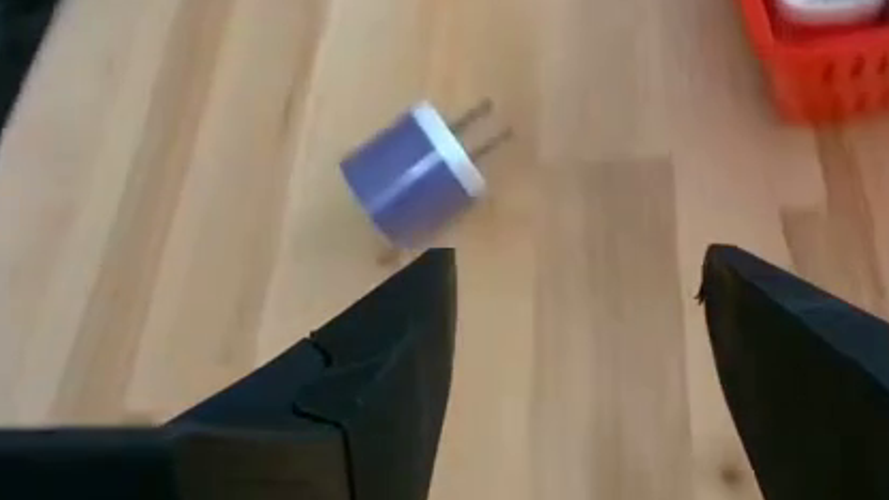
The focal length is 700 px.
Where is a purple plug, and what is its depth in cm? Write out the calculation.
Location: (409, 172)
Opposite edges: (399, 121), (464, 208)
Size in pixels = √((464 - 399)² + (208 - 121)²) = 109 px
Real size ≈ 3.4 cm
Depth = focal length × real size / size in pixels = 700 × 3.4 / 109 = 21.8 cm
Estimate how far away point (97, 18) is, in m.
0.31
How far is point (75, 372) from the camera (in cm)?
23.4
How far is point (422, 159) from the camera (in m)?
0.21
